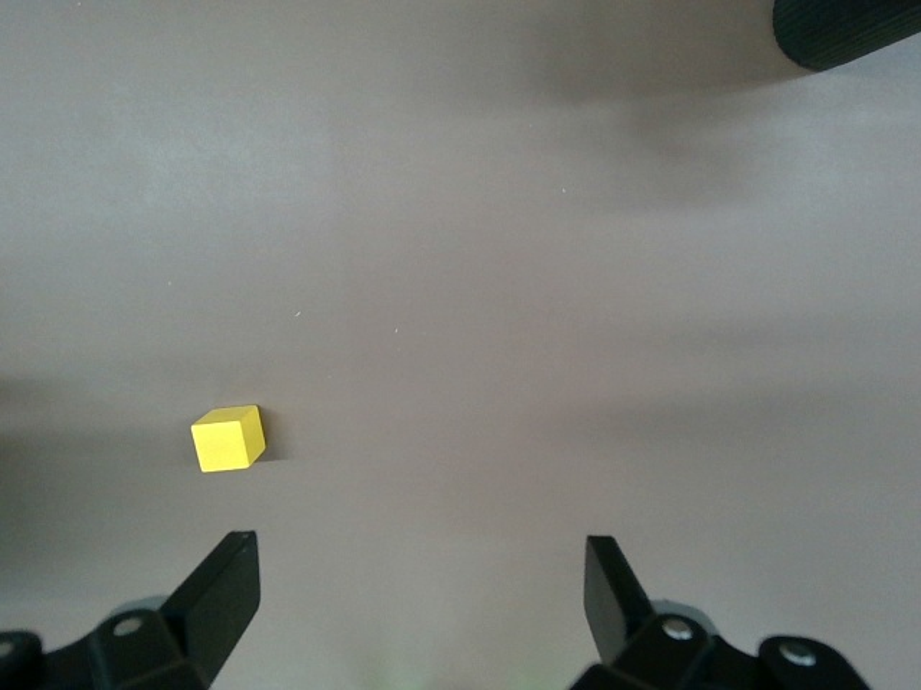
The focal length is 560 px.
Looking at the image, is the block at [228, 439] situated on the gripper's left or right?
Left

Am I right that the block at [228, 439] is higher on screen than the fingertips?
Yes

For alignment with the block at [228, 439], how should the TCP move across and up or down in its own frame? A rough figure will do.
Left by 21 centimetres; down by 7 centimetres

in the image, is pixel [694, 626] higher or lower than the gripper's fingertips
Lower

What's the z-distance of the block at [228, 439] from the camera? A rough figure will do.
53 centimetres

